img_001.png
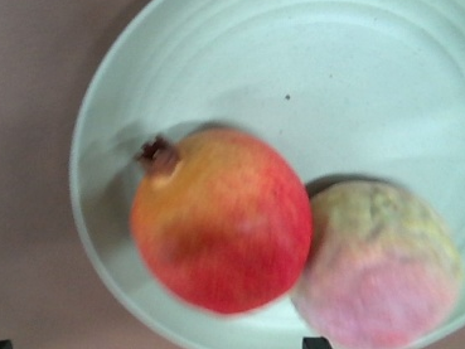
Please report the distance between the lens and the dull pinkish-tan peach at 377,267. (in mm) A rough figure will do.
213 mm
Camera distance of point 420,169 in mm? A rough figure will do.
243 mm
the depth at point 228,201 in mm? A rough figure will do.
194 mm
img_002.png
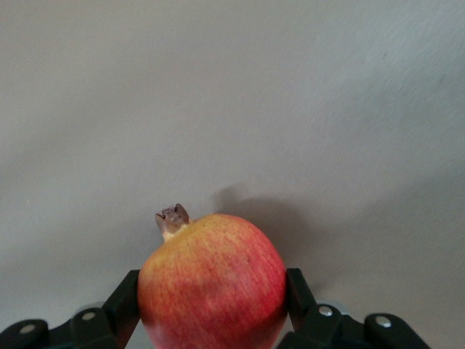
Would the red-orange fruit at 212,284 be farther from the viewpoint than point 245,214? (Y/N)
N
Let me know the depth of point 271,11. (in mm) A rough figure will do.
165 mm
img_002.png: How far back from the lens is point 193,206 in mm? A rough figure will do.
184 mm
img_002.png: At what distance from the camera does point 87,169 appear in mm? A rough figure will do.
201 mm
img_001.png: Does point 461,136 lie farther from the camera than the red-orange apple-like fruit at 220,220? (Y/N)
Y
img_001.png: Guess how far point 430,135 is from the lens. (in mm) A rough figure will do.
235 mm
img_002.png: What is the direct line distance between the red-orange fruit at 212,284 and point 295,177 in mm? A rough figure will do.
80 mm
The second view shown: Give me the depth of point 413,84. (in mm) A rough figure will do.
151 mm
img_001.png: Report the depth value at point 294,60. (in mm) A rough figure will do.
216 mm
